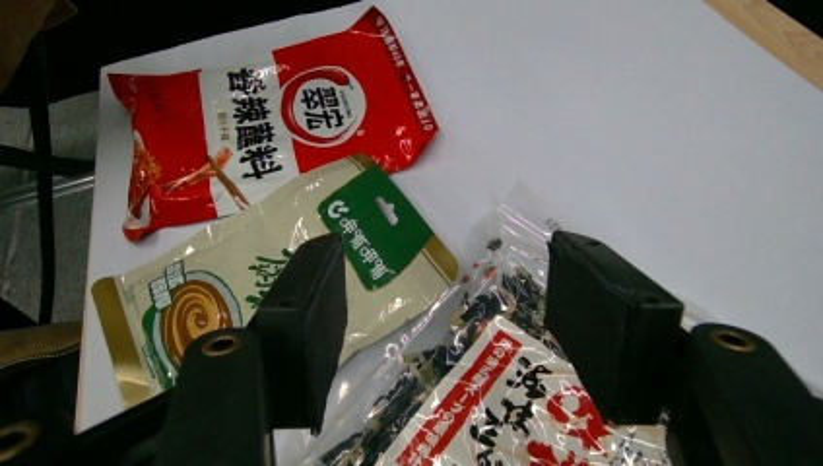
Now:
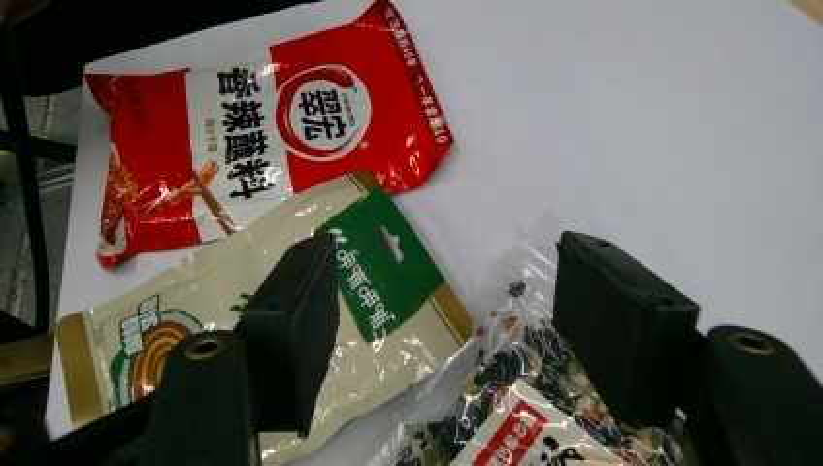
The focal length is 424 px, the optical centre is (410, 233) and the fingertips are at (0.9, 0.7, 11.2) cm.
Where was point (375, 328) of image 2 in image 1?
[375, 279]
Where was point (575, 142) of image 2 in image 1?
[543, 128]
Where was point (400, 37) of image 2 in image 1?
[390, 42]
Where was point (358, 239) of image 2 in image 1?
[358, 209]
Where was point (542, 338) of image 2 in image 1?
[516, 283]
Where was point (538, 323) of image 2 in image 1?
[513, 271]
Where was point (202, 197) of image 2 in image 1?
[218, 178]
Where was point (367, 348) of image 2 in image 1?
[369, 295]
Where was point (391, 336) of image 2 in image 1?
[388, 285]
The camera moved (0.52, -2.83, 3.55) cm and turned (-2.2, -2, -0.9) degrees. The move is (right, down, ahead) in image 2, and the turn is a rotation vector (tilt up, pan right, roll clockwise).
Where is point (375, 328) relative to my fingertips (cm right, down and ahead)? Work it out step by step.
Same point in image 1: (375, 279)
Lens distortion: small
Without the rotation = (375, 279) rotated by (2.2, 2, 0.9) degrees = (389, 262)
Parallax in y = 262 - 328 = -66 px
Pixels from centre = 262 - 233 = 29 px
Depth = (focal length · move down - pixels from centre · move ahead) / parallax = (424 · (-2.83) - 29 · 3.55) / (-66) = (-1199.92 - 102.95) / (-66) = -1302.87 / (-66) = 19.7 cm
Right of the camera = (x - centre x) · depth / focal length = (375 - 410) · 19.7 / 424 = -1.6 cm
Down from the camera = (y - centre y) · depth / focal length = (328 - 233) · 19.7 / 424 = 4.4 cm
From the fingertips = (right, down, depth) - fingertips = (-1.6, 4.4, 19.7) - (0.9, 0.7, 11.2) = (-2.5, 3.7, 8.5) cm
Between the fingers? no
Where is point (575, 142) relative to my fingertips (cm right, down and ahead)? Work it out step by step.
Same point in image 1: (543, 128)
Lens distortion: small
Without the rotation = (543, 128) rotated by (2.2, 2, 0.9) degrees = (563, 111)
Parallax in y = 111 - 142 = -31 px
Pixels from centre = 111 - 233 = -122 px
Depth = (focal length · move down - pixels from centre · move ahead) / parallax = (424 · (-2.83) - (-122) · 3.55) / (-31) = (-1199.92 - (-433.1)) / (-31) = -766.82 / (-31) = 24.7 cm
Right of the camera = (x - centre x) · depth / focal length = (575 - 410) · 24.7 / 424 = 9.6 cm
Down from the camera = (y - centre y) · depth / focal length = (142 - 233) · 24.7 / 424 = -5.3 cm
From the fingertips = (right, down, depth) - fingertips = (9.6, -5.3, 24.7) - (0.9, 0.7, 11.2) = (8.7, -6.0, 13.5) cm
Between the fingers? no
